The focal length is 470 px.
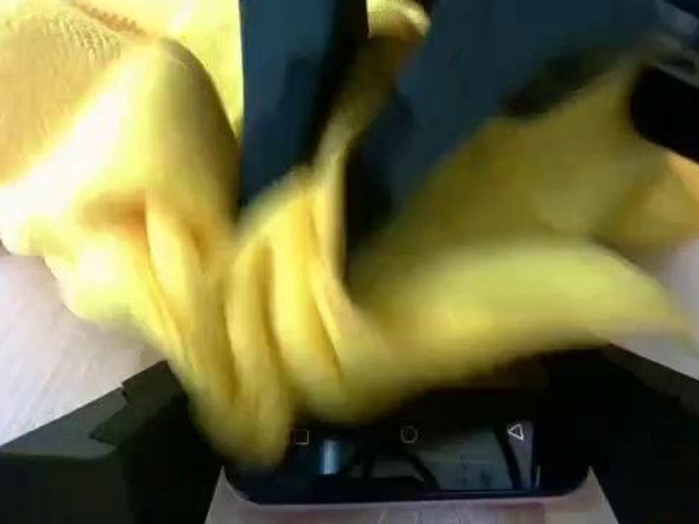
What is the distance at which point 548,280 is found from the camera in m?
0.08

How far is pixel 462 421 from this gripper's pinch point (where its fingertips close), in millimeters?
24

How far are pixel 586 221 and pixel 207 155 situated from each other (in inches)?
2.79

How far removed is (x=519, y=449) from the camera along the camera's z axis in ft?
0.29

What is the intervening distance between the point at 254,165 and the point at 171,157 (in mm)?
15

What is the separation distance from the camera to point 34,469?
46mm

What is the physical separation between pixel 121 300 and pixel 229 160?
1.19 inches

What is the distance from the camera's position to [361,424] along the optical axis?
0.291 feet

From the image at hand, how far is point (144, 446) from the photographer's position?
0.07 m

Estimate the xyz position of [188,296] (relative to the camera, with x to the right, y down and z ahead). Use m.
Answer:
(-0.026, 0.006, 0.077)

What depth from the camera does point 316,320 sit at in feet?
0.25

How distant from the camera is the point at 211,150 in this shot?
8.3cm

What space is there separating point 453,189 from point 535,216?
18 millimetres

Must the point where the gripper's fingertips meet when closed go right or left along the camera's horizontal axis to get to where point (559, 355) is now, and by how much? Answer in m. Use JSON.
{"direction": "right", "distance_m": 0.033}

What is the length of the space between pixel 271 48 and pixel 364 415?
64 mm

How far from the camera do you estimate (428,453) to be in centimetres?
8.8

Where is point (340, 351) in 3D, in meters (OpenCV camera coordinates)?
(-0.001, 0.014, 0.075)

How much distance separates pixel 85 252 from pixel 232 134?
0.109ft

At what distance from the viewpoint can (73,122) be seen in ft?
0.32

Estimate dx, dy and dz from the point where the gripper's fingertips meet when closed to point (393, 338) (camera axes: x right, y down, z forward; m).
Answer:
(-0.005, -0.008, -0.035)

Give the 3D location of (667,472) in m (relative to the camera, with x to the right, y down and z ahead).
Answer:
(0.049, 0.033, 0.071)

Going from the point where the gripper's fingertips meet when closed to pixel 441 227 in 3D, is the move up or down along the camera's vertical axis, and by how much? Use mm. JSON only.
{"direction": "up", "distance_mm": 26}
